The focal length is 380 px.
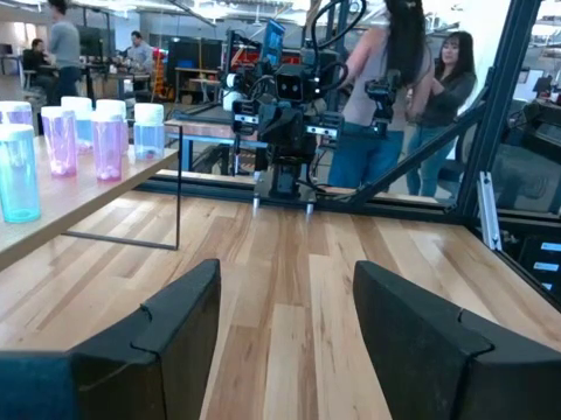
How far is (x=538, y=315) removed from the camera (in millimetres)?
478

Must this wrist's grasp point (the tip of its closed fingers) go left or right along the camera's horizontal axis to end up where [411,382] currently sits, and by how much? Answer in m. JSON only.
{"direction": "right", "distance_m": 0.023}

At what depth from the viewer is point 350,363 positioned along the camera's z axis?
363 millimetres

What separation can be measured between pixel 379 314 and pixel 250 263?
0.446 m

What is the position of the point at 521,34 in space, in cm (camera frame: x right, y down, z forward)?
(39.8, -29.1, 64.4)

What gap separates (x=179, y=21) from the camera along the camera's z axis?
4.344 m

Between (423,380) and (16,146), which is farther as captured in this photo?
(16,146)

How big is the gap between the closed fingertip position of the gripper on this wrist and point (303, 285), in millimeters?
385

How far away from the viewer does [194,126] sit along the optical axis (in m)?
1.714

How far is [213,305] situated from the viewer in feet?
0.291

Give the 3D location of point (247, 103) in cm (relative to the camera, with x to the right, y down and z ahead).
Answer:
(-5.6, -17.7, 62.8)

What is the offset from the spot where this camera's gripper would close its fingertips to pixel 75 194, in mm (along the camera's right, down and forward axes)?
(-175, -33, 195)

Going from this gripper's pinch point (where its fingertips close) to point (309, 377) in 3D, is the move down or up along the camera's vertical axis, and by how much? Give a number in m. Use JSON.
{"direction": "down", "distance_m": 0.131}

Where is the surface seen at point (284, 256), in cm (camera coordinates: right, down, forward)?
(0.5, 6.8, 55.9)

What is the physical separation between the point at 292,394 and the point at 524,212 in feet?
2.347

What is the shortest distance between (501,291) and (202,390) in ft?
1.801

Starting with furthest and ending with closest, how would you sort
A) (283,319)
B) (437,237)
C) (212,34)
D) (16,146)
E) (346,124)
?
(212,34), (437,237), (346,124), (283,319), (16,146)

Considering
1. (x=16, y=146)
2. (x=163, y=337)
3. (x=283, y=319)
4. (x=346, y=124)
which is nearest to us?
(x=163, y=337)

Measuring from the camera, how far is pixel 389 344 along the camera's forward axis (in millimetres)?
86

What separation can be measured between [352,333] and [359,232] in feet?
0.941

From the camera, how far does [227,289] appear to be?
0.458 metres

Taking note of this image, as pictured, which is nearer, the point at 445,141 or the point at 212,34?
the point at 445,141

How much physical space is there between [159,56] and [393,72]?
4407 mm

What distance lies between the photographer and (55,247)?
0.505 metres

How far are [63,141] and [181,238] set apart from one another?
271mm

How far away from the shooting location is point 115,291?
1.405 feet

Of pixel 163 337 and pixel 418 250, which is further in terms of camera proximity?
pixel 418 250
